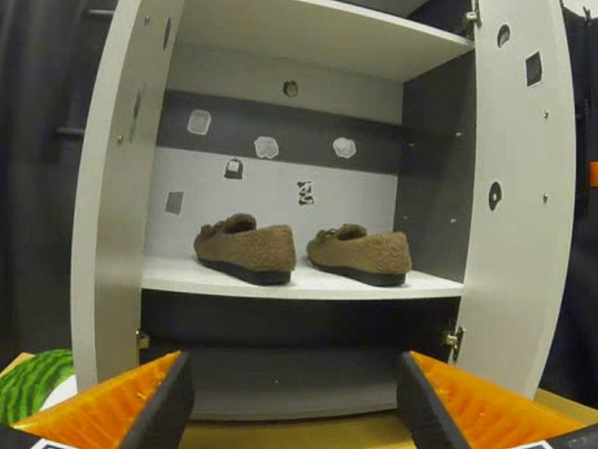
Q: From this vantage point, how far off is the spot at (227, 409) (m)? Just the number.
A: 0.483
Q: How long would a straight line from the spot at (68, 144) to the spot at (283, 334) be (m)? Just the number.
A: 0.597
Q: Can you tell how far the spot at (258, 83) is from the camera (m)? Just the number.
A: 0.724
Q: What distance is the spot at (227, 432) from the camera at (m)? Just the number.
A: 0.578
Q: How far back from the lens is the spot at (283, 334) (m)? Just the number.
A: 0.759
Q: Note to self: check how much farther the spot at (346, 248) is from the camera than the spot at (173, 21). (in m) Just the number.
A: 0.234
